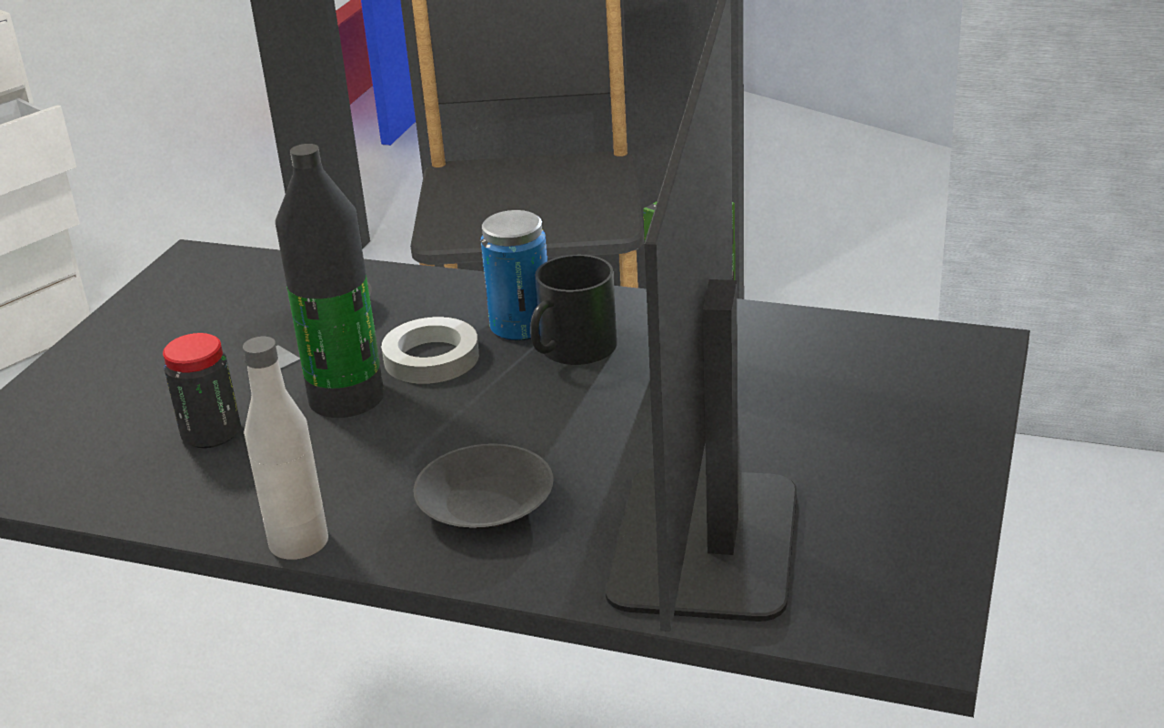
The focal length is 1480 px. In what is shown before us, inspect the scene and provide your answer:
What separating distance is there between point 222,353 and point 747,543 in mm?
614

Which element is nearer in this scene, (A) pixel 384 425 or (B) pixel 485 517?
(B) pixel 485 517

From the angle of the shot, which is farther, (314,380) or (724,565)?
(314,380)

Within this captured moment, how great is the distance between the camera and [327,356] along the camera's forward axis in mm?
1642

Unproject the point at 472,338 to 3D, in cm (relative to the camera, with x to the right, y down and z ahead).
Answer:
(-13.1, -3.0, 177.1)

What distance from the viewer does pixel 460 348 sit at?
1.752m

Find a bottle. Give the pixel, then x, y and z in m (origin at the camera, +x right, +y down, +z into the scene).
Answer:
(282, 459), at (-0.285, 0.091, 1.408)

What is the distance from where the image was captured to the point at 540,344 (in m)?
1.719

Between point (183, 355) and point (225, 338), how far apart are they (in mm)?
261

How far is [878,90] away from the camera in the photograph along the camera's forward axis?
165.72 inches

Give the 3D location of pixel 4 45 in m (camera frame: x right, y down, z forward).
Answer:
(-1.220, -0.671, 3.119)

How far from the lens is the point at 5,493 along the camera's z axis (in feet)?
5.236

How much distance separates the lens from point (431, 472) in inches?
60.92

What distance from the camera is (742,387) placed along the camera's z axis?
168.9cm

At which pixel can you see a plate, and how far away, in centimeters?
[483,485], 155.0 centimeters

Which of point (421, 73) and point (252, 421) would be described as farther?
point (421, 73)

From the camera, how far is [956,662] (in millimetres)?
1292

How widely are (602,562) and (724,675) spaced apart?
40.90 inches

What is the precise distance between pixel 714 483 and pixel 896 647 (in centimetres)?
21.9
